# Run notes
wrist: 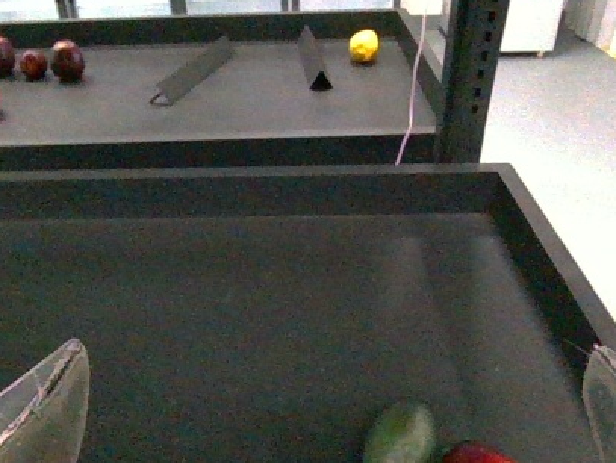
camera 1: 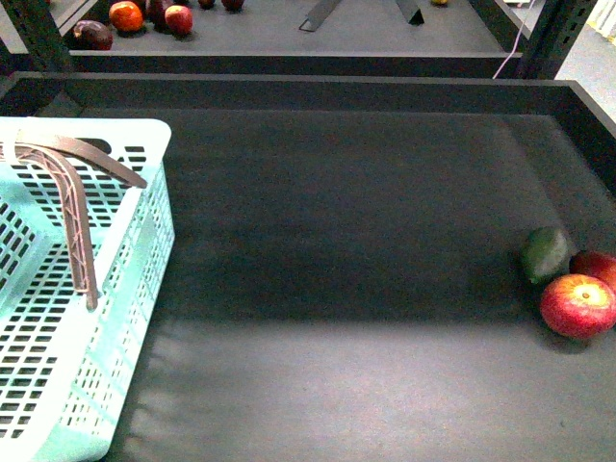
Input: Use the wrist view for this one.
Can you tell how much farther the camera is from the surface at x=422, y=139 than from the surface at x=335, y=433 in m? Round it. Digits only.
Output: 0.38
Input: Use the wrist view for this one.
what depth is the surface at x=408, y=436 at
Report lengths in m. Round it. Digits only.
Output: 0.51
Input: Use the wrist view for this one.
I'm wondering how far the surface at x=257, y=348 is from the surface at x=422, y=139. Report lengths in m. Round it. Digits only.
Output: 0.46
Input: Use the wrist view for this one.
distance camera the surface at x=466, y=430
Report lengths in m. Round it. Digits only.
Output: 0.57
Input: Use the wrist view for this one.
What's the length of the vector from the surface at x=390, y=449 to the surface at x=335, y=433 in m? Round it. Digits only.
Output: 0.08
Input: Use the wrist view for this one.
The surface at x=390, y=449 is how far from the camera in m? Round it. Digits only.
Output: 0.50
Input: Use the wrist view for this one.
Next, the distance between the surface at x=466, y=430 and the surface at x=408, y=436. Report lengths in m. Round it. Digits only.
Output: 0.09
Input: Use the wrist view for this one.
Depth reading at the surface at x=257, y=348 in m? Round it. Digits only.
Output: 0.66
